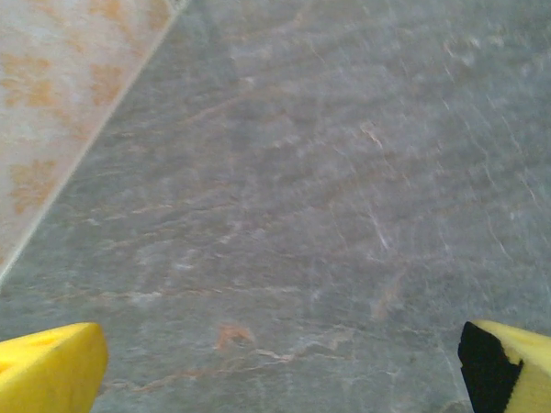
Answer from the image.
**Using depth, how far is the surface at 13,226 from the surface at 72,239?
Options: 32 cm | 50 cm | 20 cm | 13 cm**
13 cm

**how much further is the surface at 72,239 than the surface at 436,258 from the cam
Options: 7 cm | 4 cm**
7 cm

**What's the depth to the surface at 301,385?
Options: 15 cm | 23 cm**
15 cm

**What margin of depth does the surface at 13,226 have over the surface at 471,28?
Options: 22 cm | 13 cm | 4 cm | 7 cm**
7 cm

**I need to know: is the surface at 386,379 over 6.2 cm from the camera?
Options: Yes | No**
Yes

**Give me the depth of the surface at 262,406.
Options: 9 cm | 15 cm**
15 cm

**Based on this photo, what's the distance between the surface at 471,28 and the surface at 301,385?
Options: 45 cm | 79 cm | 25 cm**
25 cm

